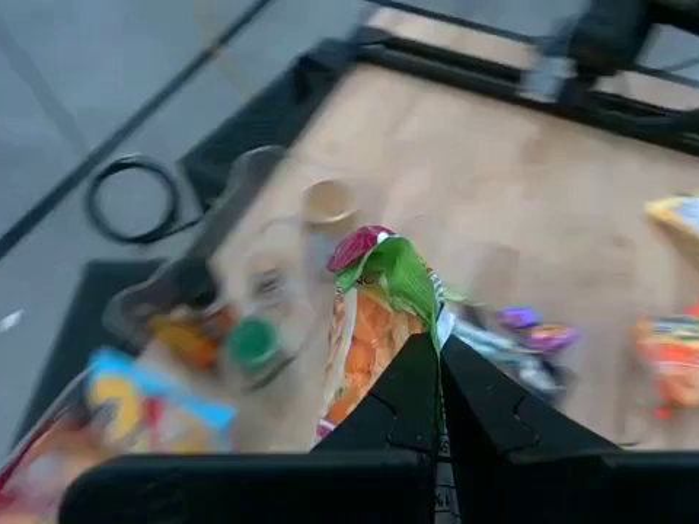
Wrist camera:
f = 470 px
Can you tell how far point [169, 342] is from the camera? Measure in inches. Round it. 17 inches, roughly.
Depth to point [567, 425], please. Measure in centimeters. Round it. I'd estimate 6 centimeters.
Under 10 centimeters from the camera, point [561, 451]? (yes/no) yes
